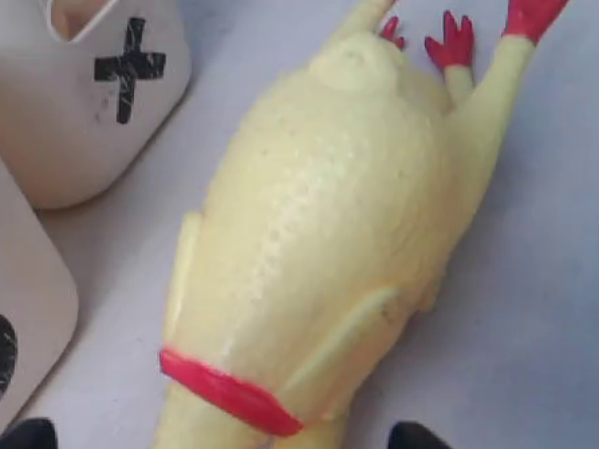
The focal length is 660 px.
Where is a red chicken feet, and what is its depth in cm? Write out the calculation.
Pixel: (454, 51)
Edges: (425, 41), (473, 41)
Size in pixels = 473 - 425 = 48 px
Real size: about 2.7 cm
Distance from the camera = focal length * real size / size in pixels = 660 * 2.7 / 48 = 37.1 cm
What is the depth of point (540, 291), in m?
0.286
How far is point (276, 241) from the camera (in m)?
0.198
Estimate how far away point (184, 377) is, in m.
0.211
